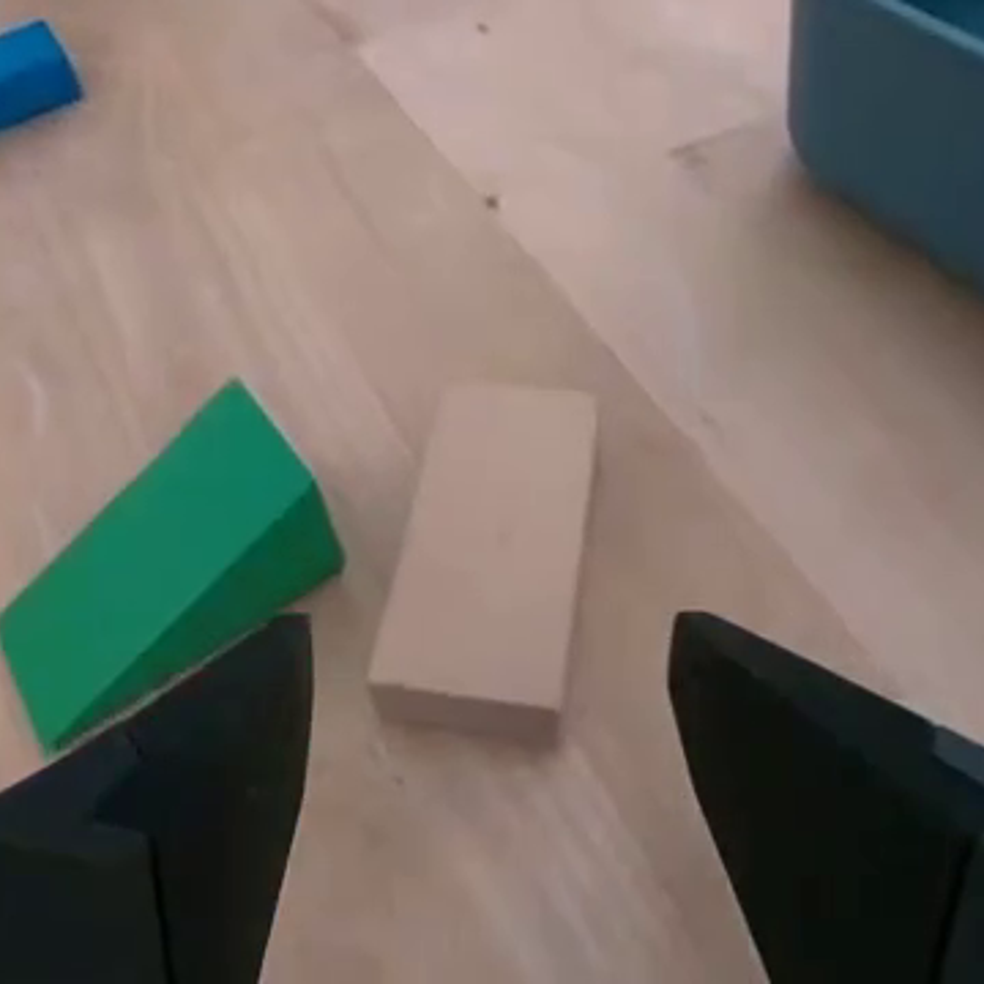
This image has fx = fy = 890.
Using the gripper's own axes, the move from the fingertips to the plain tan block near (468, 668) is 0.001 m to the left, 0.014 m down and 0.017 m forward.
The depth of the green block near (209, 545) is 0.143 m.
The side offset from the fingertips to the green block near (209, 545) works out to 0.042 m to the left.
